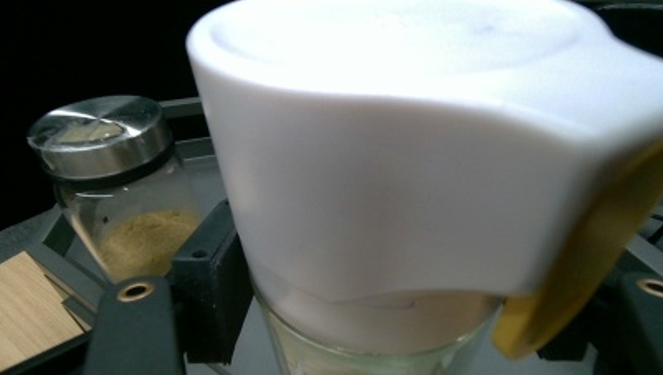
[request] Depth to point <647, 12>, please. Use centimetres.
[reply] Maybe 74.1 centimetres.
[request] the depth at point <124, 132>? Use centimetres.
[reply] Approximately 12.3 centimetres.
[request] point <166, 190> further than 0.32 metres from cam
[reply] no
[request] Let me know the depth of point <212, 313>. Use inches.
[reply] Around 2.8 inches.
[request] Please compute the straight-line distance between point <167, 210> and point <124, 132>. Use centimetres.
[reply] Roughly 3.5 centimetres in a straight line.
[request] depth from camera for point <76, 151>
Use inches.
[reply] I'd estimate 4.5 inches.
